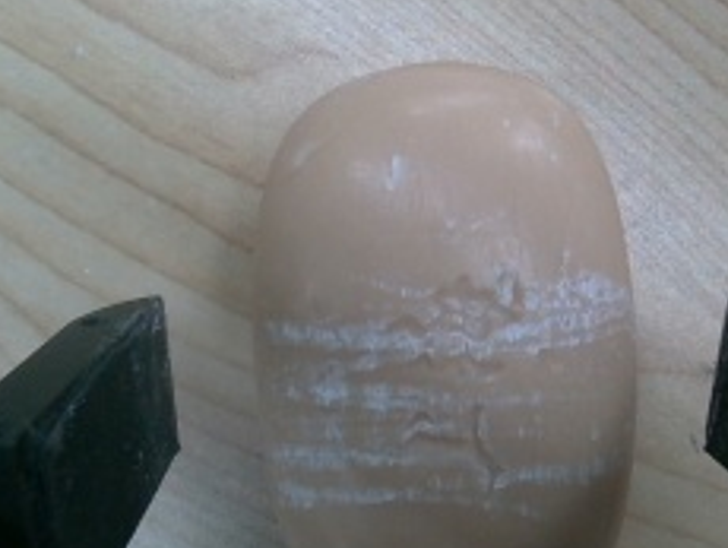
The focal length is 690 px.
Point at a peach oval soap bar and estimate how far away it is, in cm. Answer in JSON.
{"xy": [444, 299], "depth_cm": 9.5}
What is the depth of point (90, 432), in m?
0.072
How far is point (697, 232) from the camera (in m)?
0.122
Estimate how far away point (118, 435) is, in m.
0.079
